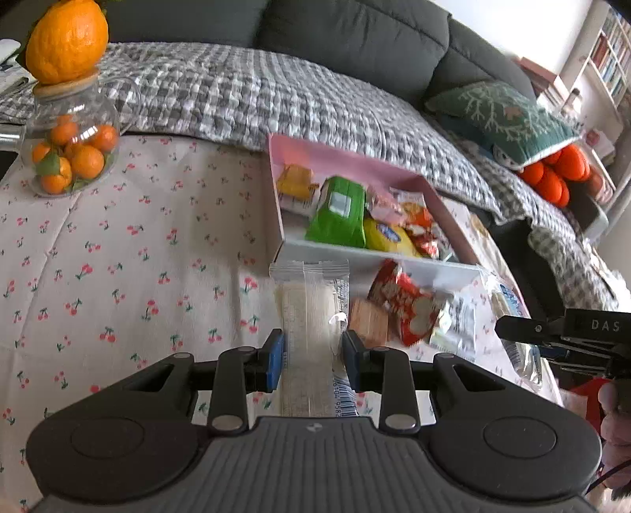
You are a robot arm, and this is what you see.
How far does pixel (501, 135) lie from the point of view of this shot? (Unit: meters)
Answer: 0.605
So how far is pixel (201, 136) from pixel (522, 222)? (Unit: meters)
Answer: 0.698
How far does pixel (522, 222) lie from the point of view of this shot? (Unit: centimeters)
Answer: 57.4
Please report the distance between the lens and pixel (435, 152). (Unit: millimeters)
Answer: 486
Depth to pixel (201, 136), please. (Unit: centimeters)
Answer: 33.0
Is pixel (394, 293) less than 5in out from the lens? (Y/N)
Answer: N.
